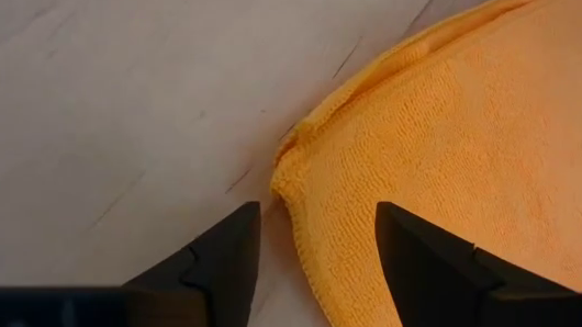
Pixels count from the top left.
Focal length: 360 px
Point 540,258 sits 208 mm from the camera.
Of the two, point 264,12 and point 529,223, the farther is point 529,223.
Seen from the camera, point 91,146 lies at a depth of 100 mm.
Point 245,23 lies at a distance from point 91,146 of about 66 mm.
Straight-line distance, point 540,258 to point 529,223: 23 mm.
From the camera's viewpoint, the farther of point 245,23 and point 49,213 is point 245,23.
